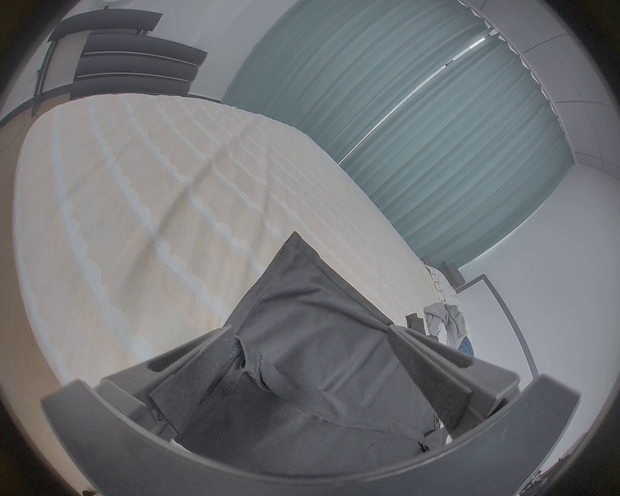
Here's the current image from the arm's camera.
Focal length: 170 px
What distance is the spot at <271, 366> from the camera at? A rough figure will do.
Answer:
Close to 13 centimeters.
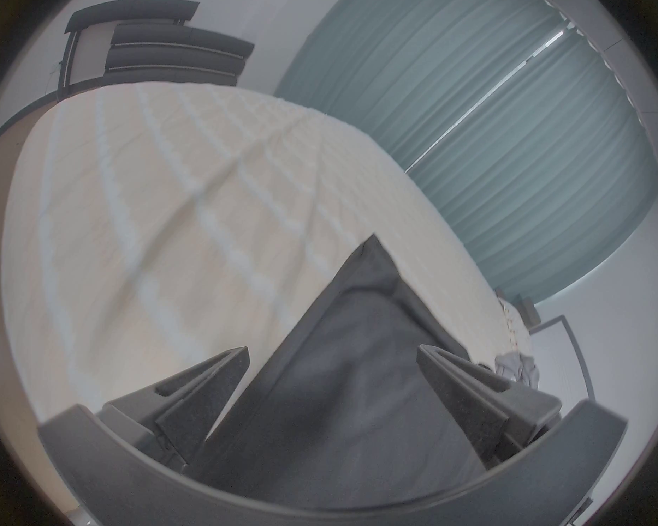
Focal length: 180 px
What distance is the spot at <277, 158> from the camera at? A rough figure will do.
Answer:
Close to 27 centimeters.
